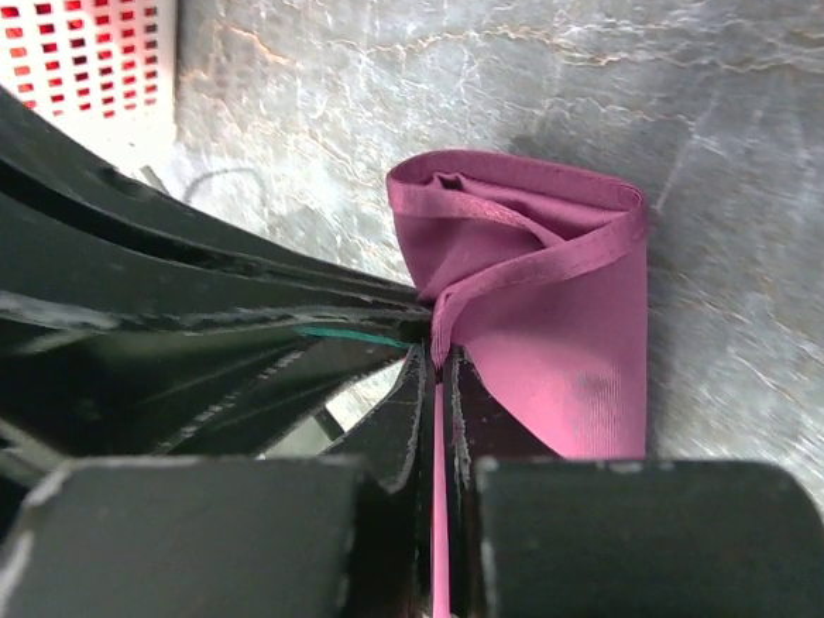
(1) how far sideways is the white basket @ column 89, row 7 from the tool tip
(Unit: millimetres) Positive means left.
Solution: 179
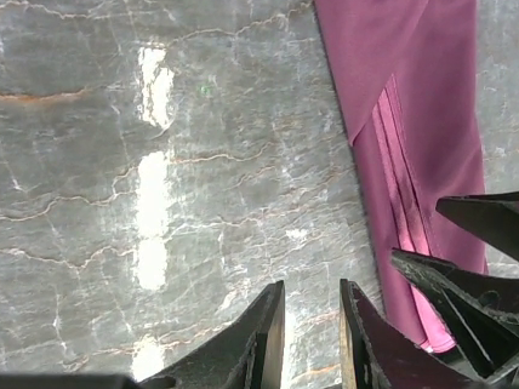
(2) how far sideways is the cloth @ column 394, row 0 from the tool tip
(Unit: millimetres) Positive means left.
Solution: -39
